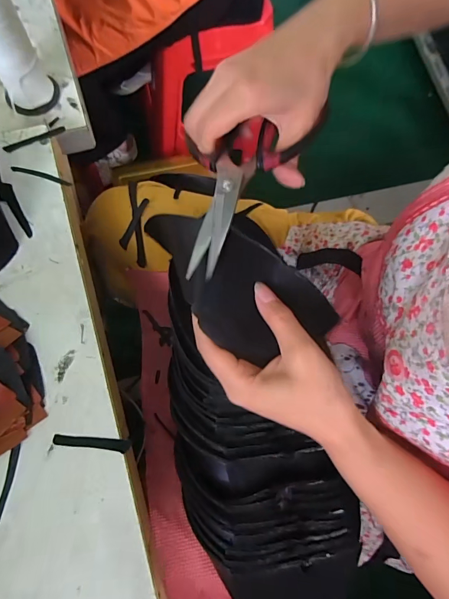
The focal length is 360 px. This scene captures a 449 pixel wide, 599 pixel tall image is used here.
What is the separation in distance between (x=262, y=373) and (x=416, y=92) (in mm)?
1682

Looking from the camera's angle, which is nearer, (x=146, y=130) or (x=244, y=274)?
(x=244, y=274)

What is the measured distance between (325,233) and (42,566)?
45.4cm

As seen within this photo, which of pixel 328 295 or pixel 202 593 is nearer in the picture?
pixel 202 593

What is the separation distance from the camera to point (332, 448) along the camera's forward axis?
239 millimetres

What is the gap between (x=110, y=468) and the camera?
302 millimetres

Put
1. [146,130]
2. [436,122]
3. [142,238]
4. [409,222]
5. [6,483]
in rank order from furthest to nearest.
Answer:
[436,122]
[146,130]
[142,238]
[6,483]
[409,222]

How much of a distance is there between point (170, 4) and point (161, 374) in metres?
0.696

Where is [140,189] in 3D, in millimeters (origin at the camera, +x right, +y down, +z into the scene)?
(-104, -135, 446)

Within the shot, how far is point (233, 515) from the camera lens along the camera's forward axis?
0.294 m

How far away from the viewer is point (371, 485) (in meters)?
0.239

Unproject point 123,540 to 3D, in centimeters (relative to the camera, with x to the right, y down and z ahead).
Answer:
(-8.1, 19.3, 28.9)

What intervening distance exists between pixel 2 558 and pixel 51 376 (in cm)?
14.1

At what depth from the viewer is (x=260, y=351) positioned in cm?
25.1

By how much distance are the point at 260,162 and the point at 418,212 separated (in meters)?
0.115

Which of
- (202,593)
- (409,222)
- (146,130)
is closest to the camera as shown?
(409,222)

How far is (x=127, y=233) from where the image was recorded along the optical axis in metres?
0.422

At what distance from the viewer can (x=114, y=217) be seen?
0.431 meters

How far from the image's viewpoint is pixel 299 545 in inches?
11.22

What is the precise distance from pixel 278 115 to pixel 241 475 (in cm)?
29.6

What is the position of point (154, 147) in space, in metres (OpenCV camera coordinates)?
(-0.242, -0.525, 1.245)

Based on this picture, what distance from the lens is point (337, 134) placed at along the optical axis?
56.70 inches

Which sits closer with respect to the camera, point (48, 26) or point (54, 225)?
point (54, 225)
